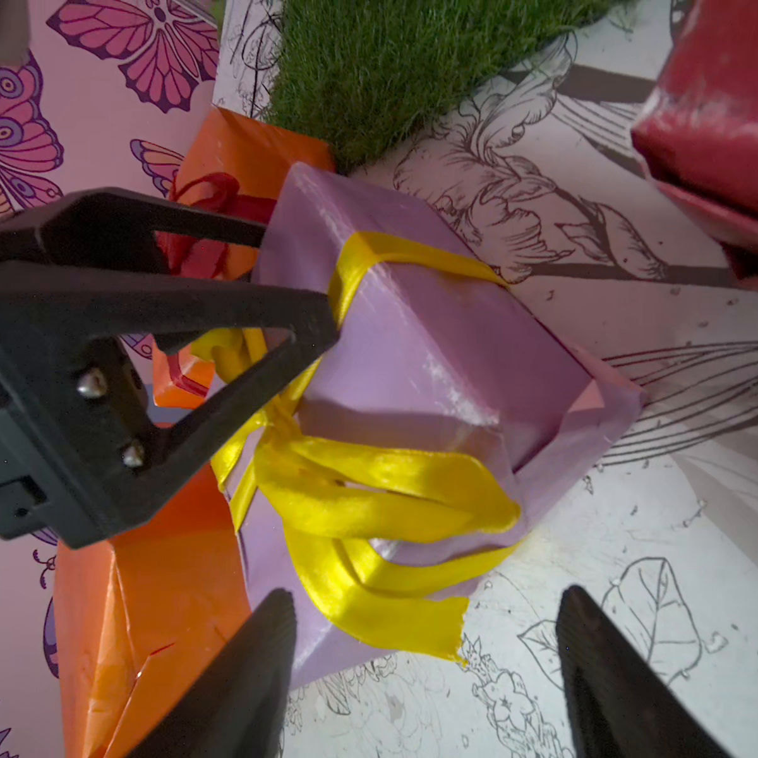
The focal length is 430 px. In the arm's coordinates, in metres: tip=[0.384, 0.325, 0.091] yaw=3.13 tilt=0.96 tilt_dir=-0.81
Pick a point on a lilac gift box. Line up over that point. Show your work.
Lilac gift box: at (437, 347)
Going straight down, the gripper lands at: (587, 554)
Offset right in the image ≈ 0.000 m
Offset up in the image ≈ 0.058 m
Image right, in the arm's axes = (cos(yaw), sin(yaw)) = (cos(3.13), sin(3.13)) = (-1.000, 0.012)
Image up, in the arm's axes = (-sin(yaw), cos(yaw)) = (-0.012, -1.000)
Move = offset right × image right + offset up × image up = 0.000 × (-1.000, 0.012) + 0.058 × (-0.012, -1.000) = (-0.001, -0.058) m
Goal = tip + move = (0.384, 0.325) + (-0.001, -0.058) = (0.383, 0.267) m
Distance to move = √((-0.001)² + (-0.058)²) = 0.058 m
Lined up already (within 0.02 m)? 0.058 ≥ 0.02, so no
